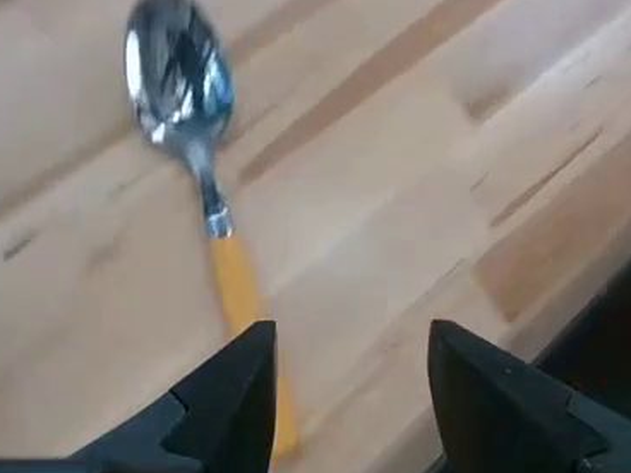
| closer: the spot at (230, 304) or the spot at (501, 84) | The spot at (230, 304) |
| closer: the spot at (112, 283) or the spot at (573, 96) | The spot at (112, 283) |
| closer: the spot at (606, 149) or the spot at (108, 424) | The spot at (108, 424) |
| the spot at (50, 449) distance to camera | 209 mm |
